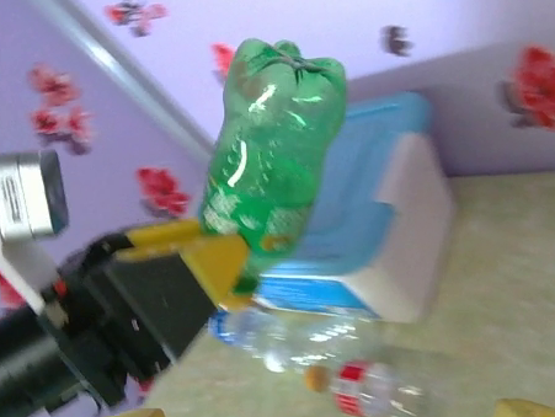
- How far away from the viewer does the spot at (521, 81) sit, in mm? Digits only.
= 522
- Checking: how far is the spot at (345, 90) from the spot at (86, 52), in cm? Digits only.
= 70.5
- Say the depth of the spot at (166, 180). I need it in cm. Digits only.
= 91.0
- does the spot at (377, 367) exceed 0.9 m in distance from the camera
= Nope
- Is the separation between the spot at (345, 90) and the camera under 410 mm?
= Yep
